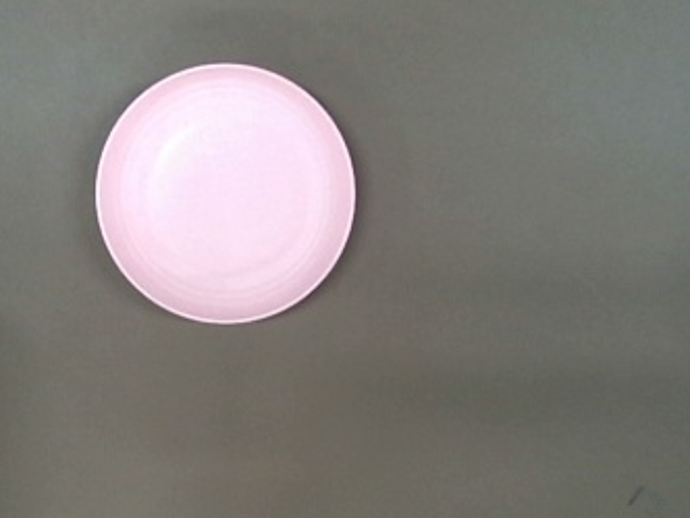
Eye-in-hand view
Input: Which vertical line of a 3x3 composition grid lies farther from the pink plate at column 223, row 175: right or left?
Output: right
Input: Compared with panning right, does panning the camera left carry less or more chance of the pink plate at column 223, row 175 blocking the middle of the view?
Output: more
